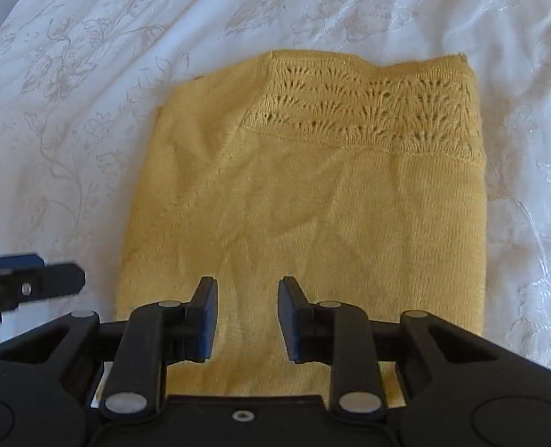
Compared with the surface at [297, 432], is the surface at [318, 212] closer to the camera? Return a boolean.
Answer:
false
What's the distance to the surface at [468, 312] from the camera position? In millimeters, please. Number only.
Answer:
168
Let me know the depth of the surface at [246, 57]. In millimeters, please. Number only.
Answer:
290
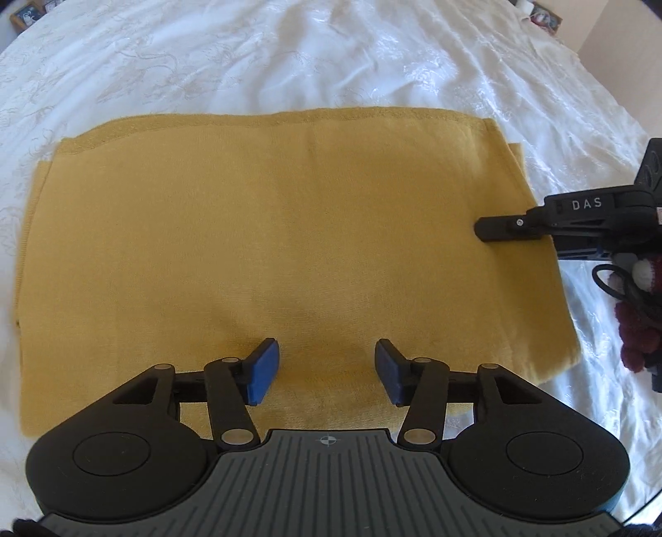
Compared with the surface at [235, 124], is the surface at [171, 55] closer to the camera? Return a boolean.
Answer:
false
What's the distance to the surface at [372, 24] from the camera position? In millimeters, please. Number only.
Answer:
338
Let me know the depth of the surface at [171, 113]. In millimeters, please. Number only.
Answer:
217
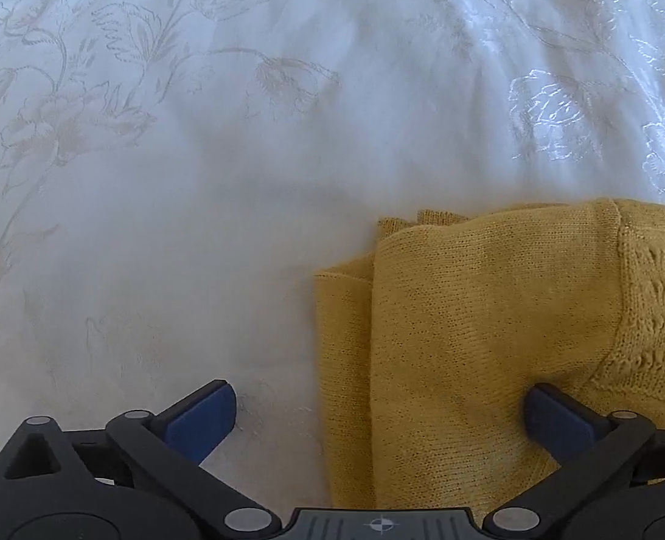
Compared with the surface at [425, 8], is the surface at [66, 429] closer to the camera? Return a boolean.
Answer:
true
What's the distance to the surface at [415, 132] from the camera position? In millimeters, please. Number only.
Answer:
178
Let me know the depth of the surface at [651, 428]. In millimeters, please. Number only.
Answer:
77
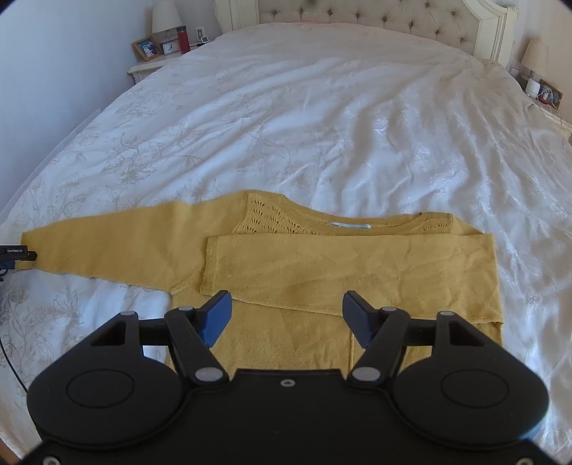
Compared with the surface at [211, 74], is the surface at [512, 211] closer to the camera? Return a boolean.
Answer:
true
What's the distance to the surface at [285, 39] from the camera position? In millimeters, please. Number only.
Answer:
950
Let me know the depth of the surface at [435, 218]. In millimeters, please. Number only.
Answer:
365
